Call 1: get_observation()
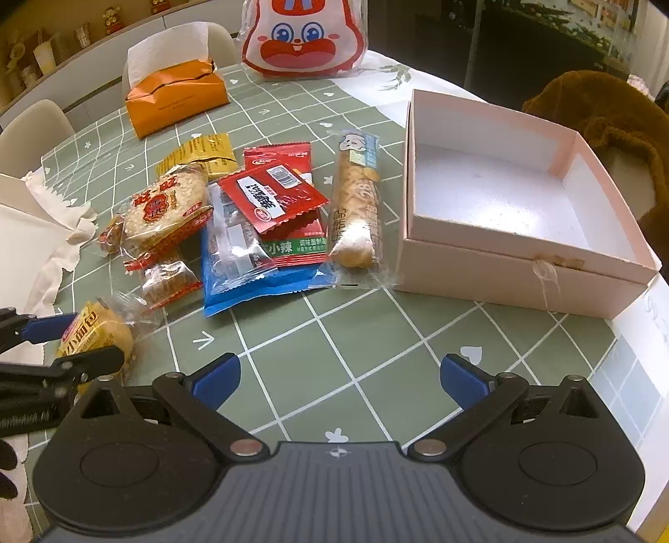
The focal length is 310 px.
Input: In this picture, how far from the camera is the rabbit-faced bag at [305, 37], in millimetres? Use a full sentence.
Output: The rabbit-faced bag at [305, 37] has a depth from the camera of 387mm.
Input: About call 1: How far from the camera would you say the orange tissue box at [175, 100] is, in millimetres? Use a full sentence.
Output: In camera coordinates, the orange tissue box at [175, 100] has a depth of 358mm.
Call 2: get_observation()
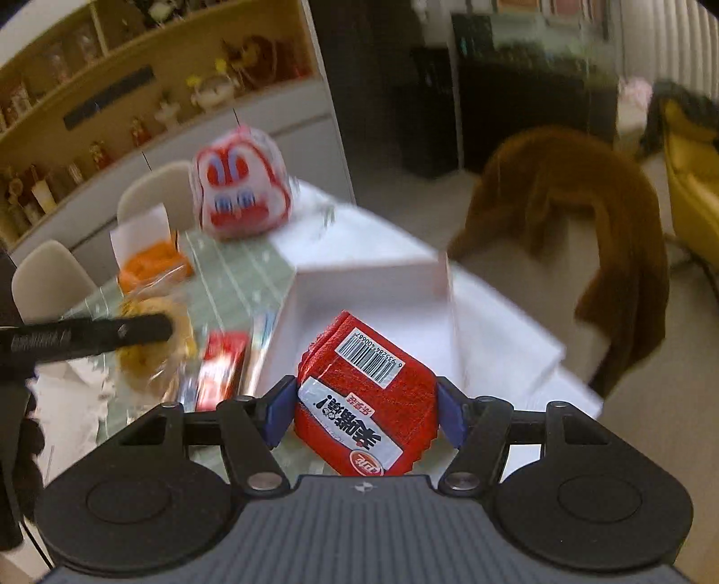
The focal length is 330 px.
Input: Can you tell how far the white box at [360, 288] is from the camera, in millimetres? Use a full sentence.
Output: The white box at [360, 288] lies at roughly 451mm from the camera.
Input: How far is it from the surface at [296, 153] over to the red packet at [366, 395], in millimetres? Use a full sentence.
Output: The 3D distance between the surface at [296, 153] and the red packet at [366, 395] comes to 1515mm.
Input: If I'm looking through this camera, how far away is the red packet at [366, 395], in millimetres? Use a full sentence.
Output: The red packet at [366, 395] sits 125mm from the camera.
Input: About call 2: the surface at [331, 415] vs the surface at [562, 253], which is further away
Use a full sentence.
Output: Looking at the surface at [331, 415] and the surface at [562, 253], the one further back is the surface at [562, 253].
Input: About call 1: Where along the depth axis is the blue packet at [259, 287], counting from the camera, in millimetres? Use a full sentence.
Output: Seen from the camera, the blue packet at [259, 287] lies at a depth of 207mm.
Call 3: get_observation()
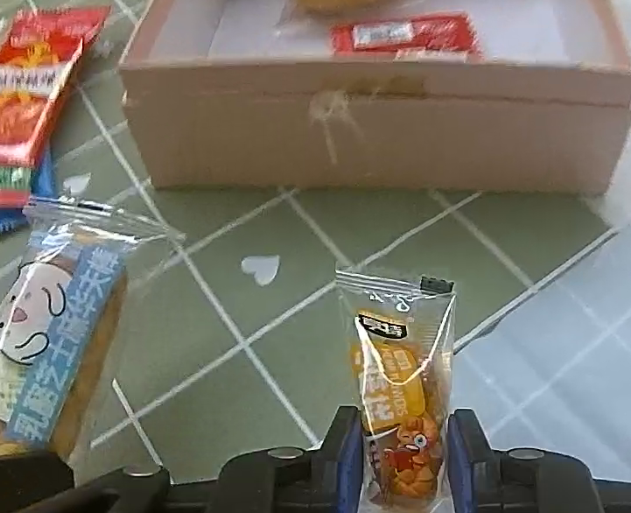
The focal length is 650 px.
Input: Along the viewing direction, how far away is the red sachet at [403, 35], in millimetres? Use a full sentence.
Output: In this image, the depth of the red sachet at [403, 35] is roughly 330mm.
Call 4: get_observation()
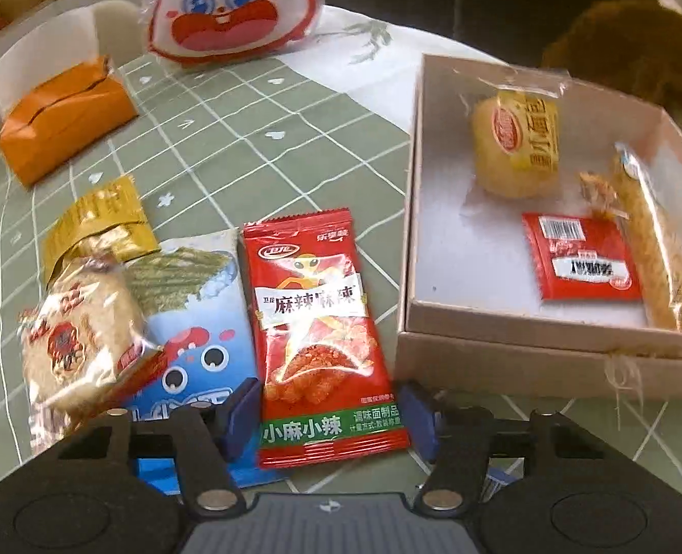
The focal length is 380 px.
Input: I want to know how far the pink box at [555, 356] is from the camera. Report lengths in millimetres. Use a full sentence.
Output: The camera sees the pink box at [555, 356] at a depth of 122mm.
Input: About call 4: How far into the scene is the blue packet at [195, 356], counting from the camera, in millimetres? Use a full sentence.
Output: The blue packet at [195, 356] appears at a camera distance of 171mm.
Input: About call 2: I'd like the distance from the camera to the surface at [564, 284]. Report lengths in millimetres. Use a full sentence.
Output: Measured from the camera, the surface at [564, 284] is 619mm away.
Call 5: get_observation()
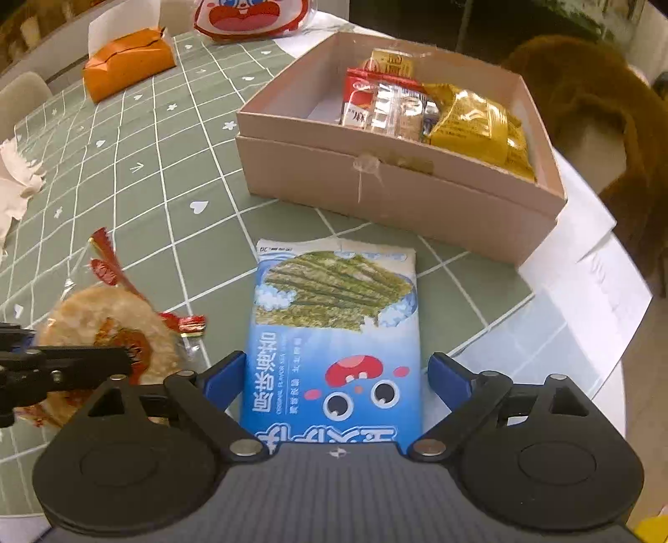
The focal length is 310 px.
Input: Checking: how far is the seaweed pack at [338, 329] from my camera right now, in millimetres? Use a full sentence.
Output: Relative to the camera, the seaweed pack at [338, 329] sits at a depth of 138mm.
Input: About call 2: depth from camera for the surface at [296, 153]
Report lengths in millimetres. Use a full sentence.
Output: The depth of the surface at [296, 153] is 1415mm.
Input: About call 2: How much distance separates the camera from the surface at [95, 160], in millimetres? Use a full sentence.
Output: The camera sees the surface at [95, 160] at a depth of 1077mm.
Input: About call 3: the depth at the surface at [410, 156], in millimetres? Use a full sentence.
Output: From where the picture was taken, the surface at [410, 156] is about 262mm away.
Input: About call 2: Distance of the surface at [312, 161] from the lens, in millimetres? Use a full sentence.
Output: From the lens, the surface at [312, 161] is about 1477mm away.
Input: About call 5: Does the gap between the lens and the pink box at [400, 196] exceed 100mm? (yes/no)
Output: Yes
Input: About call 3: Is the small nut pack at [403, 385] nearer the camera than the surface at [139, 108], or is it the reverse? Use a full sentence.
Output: Weighing the small nut pack at [403, 385] against the surface at [139, 108] for camera distance, the nearer is the small nut pack at [403, 385].
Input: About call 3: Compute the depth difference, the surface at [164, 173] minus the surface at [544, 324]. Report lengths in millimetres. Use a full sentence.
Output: Compared with the surface at [544, 324], the surface at [164, 173] is farther from the lens by 49mm.
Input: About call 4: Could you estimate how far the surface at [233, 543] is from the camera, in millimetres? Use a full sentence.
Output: The scene depth at the surface at [233, 543] is 45mm.
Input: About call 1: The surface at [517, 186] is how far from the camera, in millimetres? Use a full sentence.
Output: The surface at [517, 186] is at a depth of 279mm.
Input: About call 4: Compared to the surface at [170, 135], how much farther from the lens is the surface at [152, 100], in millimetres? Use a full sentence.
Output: The camera's distance to the surface at [152, 100] is greater than its distance to the surface at [170, 135] by 54mm.
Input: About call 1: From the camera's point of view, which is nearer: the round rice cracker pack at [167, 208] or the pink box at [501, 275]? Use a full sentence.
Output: Comparing how far the round rice cracker pack at [167, 208] and the pink box at [501, 275] are from the camera, the nearer is the pink box.
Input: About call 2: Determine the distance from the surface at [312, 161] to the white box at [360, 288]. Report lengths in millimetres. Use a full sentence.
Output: The white box at [360, 288] lies at a distance from the surface at [312, 161] of about 1240mm.
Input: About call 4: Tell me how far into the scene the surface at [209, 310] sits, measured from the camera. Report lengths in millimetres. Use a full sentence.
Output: The surface at [209, 310] appears at a camera distance of 185mm.
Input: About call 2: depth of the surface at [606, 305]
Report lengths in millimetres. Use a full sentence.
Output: Looking through the camera, the surface at [606, 305] is about 470mm away.
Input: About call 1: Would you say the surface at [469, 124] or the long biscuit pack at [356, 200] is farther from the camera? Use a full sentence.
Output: Between the surface at [469, 124] and the long biscuit pack at [356, 200], the one lying at greater depth is the surface at [469, 124].
